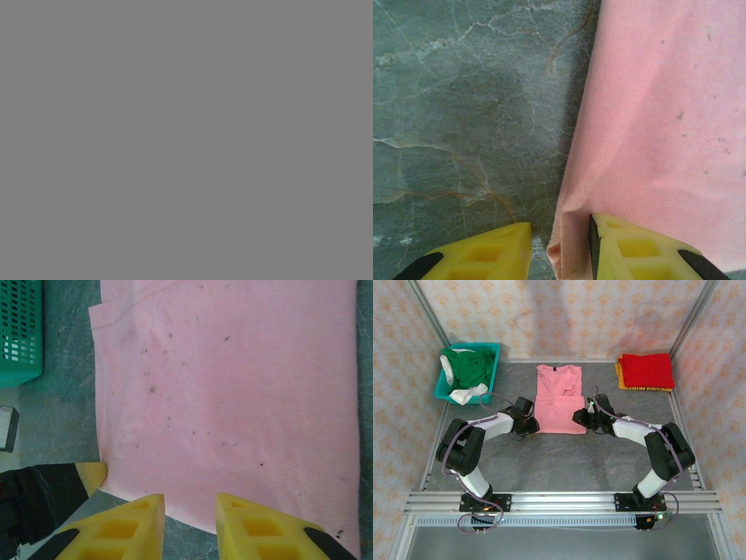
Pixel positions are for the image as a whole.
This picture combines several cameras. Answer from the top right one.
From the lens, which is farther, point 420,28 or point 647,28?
point 647,28

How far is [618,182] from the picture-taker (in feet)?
0.33

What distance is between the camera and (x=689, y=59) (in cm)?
10.2

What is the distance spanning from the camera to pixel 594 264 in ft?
0.27

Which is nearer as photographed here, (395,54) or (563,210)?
(395,54)

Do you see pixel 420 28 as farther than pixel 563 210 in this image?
No

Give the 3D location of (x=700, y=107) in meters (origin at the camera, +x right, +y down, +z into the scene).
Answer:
(0.068, -0.016, 0.108)

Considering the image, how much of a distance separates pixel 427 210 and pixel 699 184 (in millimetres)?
124

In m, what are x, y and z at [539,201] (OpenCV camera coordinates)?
(-0.007, 0.025, 0.093)

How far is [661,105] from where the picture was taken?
0.333ft

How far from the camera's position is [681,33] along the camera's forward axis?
0.322 ft

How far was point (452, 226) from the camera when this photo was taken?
0.277 feet

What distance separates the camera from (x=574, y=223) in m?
0.10

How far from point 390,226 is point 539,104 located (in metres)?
0.07

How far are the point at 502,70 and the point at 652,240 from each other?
0.242ft

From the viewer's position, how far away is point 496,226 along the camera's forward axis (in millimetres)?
90

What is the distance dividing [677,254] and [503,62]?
0.08m
